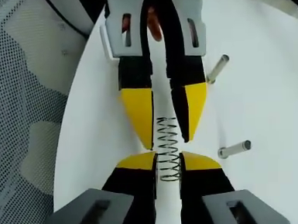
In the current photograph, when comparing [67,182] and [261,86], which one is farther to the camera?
[261,86]

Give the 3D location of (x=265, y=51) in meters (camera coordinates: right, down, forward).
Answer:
(0.274, -0.131, 0.293)

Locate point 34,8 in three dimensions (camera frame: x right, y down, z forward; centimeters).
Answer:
(-16.8, -13.3, 15.4)

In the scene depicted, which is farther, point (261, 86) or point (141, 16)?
point (261, 86)

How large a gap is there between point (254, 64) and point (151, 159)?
0.296 m

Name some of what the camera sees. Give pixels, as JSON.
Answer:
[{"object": "spring", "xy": [169, 147]}]

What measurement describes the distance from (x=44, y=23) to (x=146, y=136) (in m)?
0.218

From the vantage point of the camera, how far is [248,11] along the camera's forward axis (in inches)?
14.17

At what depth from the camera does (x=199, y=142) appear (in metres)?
0.208

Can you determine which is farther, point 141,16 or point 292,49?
point 292,49

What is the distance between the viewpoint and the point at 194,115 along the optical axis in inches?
4.90

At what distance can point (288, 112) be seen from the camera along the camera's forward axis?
0.236 metres

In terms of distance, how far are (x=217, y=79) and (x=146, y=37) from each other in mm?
176

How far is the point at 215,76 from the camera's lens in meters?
0.231

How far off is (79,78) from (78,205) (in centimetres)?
20.7

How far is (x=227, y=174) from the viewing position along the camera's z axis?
19.3cm

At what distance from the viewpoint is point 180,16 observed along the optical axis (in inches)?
4.44

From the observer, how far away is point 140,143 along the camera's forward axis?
0.202 m
